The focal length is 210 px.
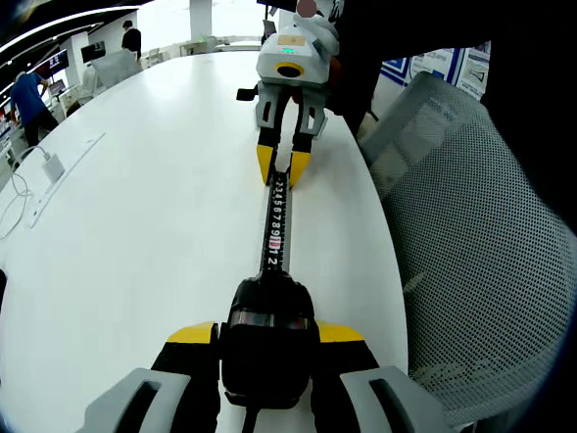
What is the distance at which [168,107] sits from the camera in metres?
0.417

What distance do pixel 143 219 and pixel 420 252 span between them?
0.337 m

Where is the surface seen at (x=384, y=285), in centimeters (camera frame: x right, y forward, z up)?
(10.1, 19.3, -7.1)

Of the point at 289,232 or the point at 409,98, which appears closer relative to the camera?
the point at 289,232

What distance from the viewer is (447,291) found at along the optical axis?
0.160m

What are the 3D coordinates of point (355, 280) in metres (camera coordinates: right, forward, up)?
(0.067, 0.194, -0.063)

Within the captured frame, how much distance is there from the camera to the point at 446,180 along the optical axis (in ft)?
0.682

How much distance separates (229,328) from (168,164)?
10.97 inches

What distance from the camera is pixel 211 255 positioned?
0.629 feet

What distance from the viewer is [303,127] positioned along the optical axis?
0.226 m

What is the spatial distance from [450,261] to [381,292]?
0.291 ft

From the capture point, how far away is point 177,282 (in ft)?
0.552

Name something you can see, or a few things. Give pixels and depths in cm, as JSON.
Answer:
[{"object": "tape measure case", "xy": [264, 332], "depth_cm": 7.6}]

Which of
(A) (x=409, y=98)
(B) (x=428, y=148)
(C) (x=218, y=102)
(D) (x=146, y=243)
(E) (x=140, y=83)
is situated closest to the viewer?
(D) (x=146, y=243)

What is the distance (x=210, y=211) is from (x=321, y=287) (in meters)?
0.146

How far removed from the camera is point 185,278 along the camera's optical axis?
0.172m

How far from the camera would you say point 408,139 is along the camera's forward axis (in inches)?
11.51

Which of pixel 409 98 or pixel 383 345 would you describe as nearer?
pixel 383 345
